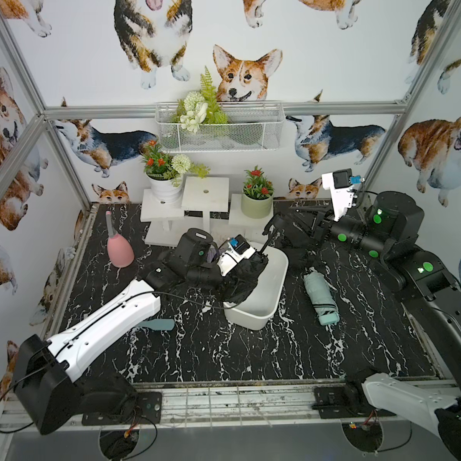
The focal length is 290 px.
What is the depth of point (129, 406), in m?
0.657
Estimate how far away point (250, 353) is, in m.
0.846
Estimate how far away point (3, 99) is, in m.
0.782
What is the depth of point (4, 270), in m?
0.766
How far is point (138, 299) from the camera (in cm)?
50.2
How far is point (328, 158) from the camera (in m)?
1.130
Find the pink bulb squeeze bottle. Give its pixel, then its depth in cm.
(121, 254), 99.8 cm
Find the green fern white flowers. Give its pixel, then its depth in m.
(196, 109), 0.807 m
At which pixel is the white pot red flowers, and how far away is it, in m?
(164, 175), 0.903 m
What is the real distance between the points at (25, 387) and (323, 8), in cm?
105.8
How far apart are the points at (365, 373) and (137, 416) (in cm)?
57.4
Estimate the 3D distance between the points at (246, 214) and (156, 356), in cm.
52.1
